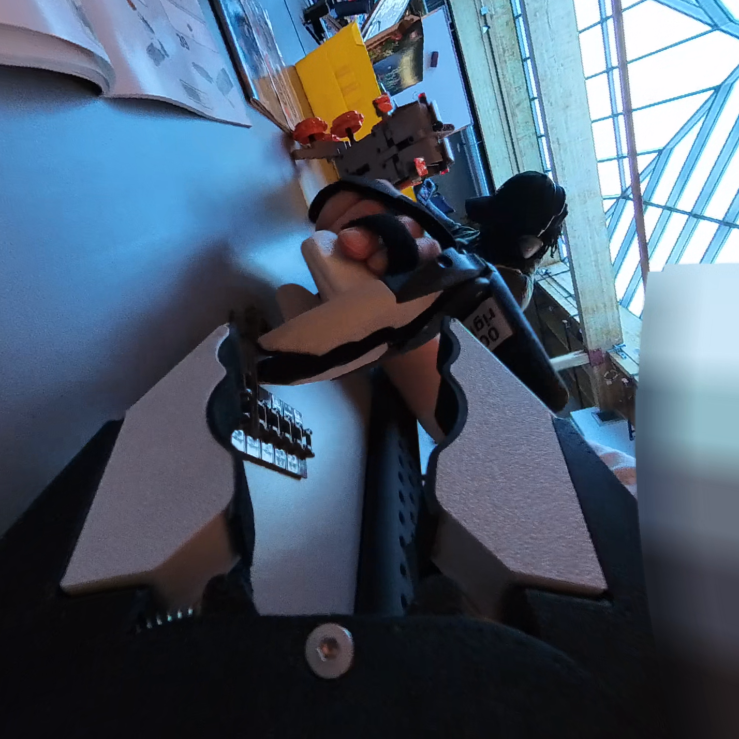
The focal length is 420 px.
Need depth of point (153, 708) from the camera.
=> 1.8 inches
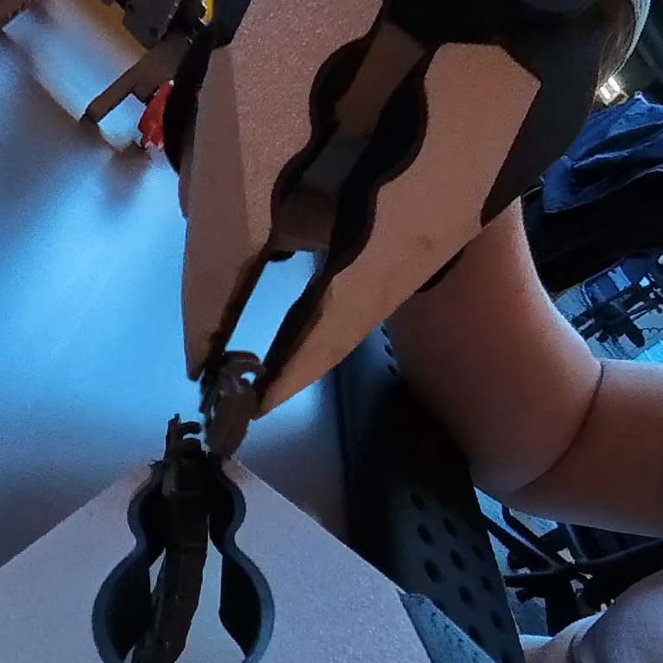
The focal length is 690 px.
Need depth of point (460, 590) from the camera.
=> 11.8 inches
